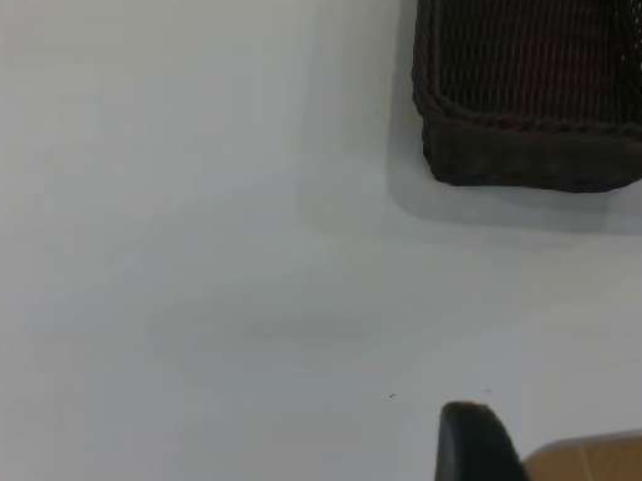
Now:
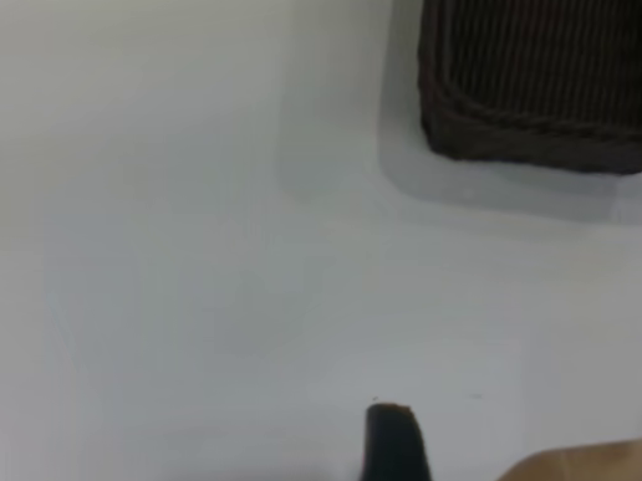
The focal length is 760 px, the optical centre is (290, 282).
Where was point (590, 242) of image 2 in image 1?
[588, 252]
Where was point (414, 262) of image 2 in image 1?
[424, 274]
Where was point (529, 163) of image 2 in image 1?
[524, 185]
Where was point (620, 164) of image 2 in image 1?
[605, 174]
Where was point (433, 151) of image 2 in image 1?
[436, 179]
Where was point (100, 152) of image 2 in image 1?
[137, 190]
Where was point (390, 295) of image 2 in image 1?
[402, 303]
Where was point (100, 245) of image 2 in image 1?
[135, 267]
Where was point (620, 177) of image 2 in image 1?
[610, 192]
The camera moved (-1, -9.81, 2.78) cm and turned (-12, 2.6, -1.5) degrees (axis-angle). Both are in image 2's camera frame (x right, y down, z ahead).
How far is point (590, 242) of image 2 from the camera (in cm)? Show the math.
In image 1: (588, 252)
Lens distortion: small
Without the rotation = (588, 252) rotated by (12, -2.6, 1.5) degrees = (560, 98)
Parallax in y = 98 - 242 = -144 px
Pixels from centre = 98 - 282 = -184 px
Depth = (focal length * move down - pixels from centre * move ahead) / parallax = (760 * (-9.81) - (-184) * 2.78) / (-144) = (-7455.6 - (-511.52)) / (-144) = -6944.08 / (-144) = 48.2 cm
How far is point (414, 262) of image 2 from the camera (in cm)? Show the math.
In image 1: (424, 274)
Lens distortion: small
Without the rotation = (424, 274) rotated by (12, -2.6, 1.5) degrees = (394, 116)
Parallax in y = 116 - 262 = -146 px
Pixels from centre = 116 - 282 = -166 px
Depth = (focal length * move down - pixels from centre * move ahead) / parallax = (760 * (-9.81) - (-166) * 2.78) / (-146) = (-7455.6 - (-461.48)) / (-146) = -6994.12 / (-146) = 47.9 cm
